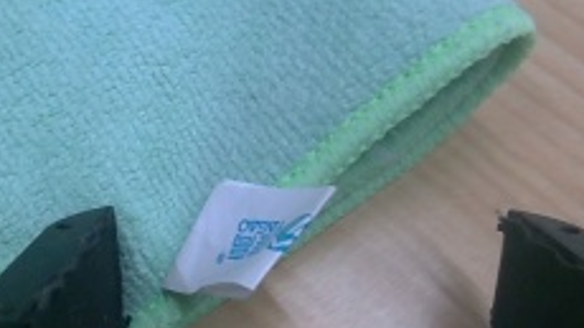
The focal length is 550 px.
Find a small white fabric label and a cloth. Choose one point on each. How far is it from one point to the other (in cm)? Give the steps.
Small white fabric label: pixel (255, 219), depth ≈ 9.2 cm
Cloth: pixel (102, 57), depth ≈ 11.8 cm
Difference in the image plane ≈ 4.7 cm
Depth difference = 11.8 - 9.2 = 2.6 cm
Total distance = sqrt(difference in the image plane^2 + depth difference^2) = sqrt(4.7^2 + 2.6^2) = 5.4 cm
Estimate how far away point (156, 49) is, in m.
0.116
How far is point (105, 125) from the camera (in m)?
0.105
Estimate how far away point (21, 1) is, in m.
0.125
